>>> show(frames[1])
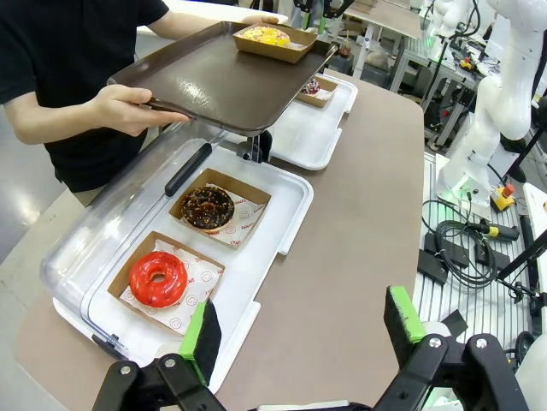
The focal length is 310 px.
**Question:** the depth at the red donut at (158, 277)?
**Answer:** 447 mm.

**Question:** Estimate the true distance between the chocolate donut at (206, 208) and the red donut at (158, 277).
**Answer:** 149 mm.

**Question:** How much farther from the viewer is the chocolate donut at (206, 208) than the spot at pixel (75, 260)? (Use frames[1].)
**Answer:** 241 mm.

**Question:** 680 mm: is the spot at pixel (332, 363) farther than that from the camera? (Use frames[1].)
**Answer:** No.

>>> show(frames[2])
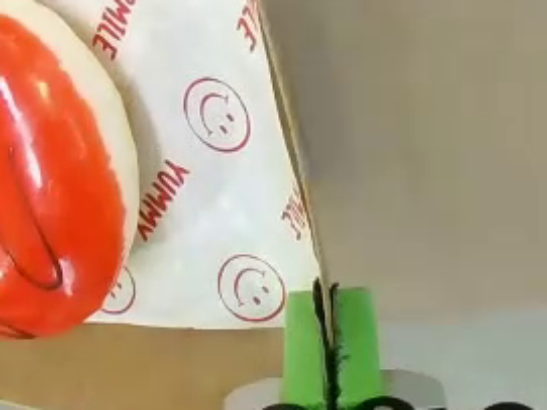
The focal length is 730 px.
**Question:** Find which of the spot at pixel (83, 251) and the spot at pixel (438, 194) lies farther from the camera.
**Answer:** The spot at pixel (438, 194).

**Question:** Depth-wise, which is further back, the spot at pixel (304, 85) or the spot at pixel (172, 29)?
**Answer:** The spot at pixel (304, 85).

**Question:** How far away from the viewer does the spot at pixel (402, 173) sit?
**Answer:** 502 mm.

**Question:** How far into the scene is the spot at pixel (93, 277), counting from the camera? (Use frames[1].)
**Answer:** 280 mm.

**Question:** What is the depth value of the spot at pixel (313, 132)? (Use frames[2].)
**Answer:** 498 mm.

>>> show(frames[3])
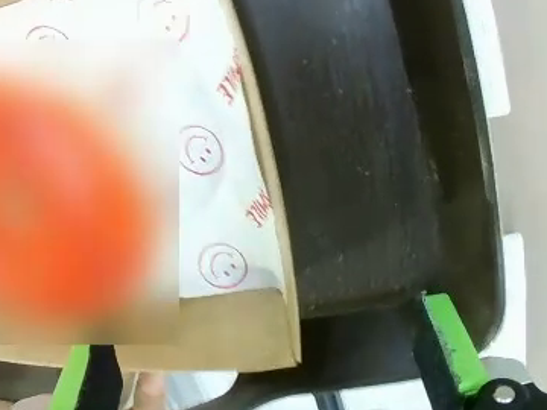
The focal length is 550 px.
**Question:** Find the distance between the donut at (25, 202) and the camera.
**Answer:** 147 mm.

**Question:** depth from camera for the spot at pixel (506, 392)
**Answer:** 96 mm.

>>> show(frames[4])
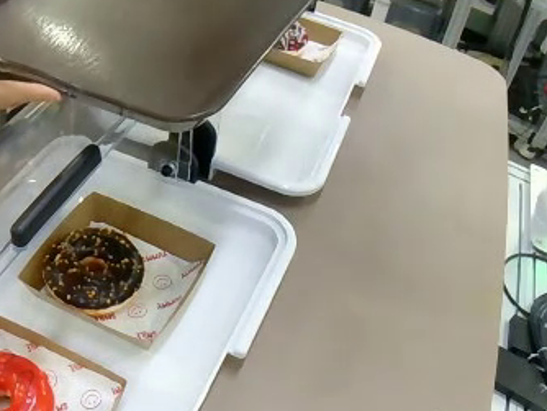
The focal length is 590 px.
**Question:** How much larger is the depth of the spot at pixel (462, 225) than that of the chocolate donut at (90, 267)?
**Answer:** 201 mm.

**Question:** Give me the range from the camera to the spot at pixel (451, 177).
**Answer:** 780 mm.

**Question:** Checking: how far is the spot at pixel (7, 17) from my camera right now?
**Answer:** 488 mm.

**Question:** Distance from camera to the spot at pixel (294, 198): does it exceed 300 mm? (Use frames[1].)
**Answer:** Yes.

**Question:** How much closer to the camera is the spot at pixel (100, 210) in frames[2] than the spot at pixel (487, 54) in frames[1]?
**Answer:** 1735 mm.

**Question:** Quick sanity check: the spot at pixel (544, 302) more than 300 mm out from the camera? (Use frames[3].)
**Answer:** Yes.

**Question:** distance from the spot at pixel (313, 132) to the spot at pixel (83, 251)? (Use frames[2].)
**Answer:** 346 mm.

